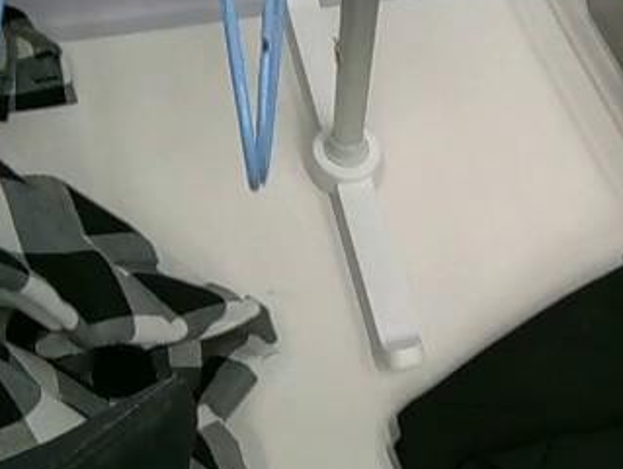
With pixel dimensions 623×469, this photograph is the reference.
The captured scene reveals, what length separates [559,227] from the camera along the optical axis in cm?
62.2

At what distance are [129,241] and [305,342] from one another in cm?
15.6

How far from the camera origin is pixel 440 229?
0.618 metres

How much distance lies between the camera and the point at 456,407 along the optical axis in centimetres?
51.9

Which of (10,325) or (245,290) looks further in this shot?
(245,290)

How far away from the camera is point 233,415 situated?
53.4 cm

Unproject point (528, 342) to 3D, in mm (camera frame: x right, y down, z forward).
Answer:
(157, 78, 534)

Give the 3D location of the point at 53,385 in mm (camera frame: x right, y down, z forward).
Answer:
(-116, 69, 360)

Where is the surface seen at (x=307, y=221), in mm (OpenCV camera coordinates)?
(-2, -9, 616)

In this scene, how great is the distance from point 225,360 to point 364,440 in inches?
4.47

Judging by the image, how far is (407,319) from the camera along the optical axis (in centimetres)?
55.2

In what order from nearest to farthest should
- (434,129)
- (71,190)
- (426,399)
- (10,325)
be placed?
(10,325) → (71,190) → (426,399) → (434,129)

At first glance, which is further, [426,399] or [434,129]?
[434,129]

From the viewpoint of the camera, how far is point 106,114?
0.663 metres

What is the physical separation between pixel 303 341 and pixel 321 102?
208 mm

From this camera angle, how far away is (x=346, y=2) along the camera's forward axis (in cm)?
47.5

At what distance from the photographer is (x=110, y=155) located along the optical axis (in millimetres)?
642

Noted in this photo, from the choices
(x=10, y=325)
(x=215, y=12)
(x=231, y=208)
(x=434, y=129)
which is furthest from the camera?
(x=215, y=12)

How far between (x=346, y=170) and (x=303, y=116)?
86mm

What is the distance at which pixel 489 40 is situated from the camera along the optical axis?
0.730 meters

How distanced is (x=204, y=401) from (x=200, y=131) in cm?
26.2

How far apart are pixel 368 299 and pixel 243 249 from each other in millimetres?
107

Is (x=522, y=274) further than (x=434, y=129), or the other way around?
(x=434, y=129)
